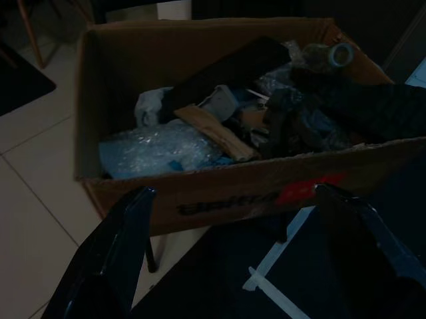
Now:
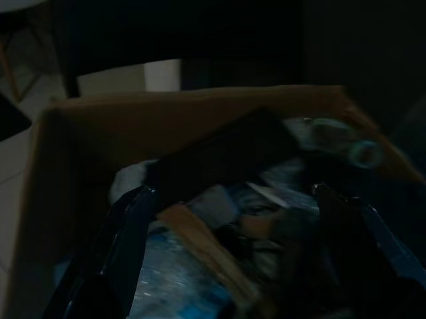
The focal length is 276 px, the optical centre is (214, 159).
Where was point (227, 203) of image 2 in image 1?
[230, 97]
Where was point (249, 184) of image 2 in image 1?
[249, 90]
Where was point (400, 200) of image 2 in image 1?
[370, 98]
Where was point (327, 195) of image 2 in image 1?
on the gripper
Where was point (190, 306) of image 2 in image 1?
[201, 163]
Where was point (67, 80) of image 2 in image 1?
[99, 15]
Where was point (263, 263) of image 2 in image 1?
[257, 139]
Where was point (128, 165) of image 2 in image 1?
[148, 90]
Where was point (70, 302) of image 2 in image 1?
on the gripper
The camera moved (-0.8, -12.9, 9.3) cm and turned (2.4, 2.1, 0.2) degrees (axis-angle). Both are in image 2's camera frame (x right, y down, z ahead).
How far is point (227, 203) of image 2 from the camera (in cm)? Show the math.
In image 1: (230, 97)
Lens distortion: small
Corrected for the turn = (230, 97) rotated by (-2.4, -2.1, -0.2) degrees = (220, 109)
Shift in y = 109 − 203 = -94 px
Pixels from centre = 109 − 159 = -50 px
Depth = (focal length × move down − pixels from centre × move ahead) / shift = (276 × (-12.9) − (-50) × 9.3) / (-94) = (-3560.4 − (-465)) / (-94) = -3095.4 / (-94) = 32.9 cm
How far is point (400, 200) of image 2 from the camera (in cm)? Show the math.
In image 1: (370, 98)
Lens distortion: small
Corrected for the turn = (370, 98) rotated by (-2.4, -2.1, -0.2) degrees = (356, 111)
Shift in y = 111 − 200 = -89 px
Pixels from centre = 111 − 159 = -48 px
Depth = (focal length × move down − pixels from centre × move ahead) / shift = (276 × (-12.9) − (-48) × 9.3) / (-89) = (-3560.4 − (-446.4)) / (-89) = -3114 / (-89) = 35.0 cm
